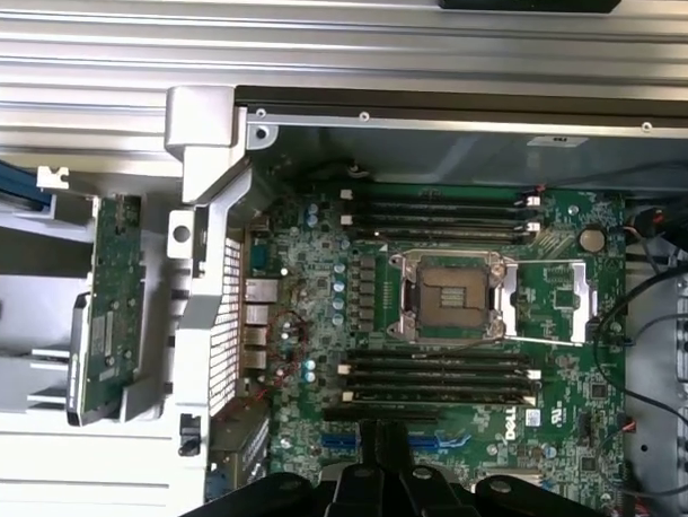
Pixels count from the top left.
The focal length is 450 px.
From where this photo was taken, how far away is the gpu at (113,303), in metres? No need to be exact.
0.32 metres

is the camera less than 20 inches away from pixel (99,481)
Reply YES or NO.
YES

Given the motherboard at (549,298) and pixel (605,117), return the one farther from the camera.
the motherboard at (549,298)

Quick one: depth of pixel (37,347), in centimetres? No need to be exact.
37 centimetres

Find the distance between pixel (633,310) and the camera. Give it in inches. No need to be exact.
15 inches

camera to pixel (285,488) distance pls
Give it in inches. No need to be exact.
4 inches

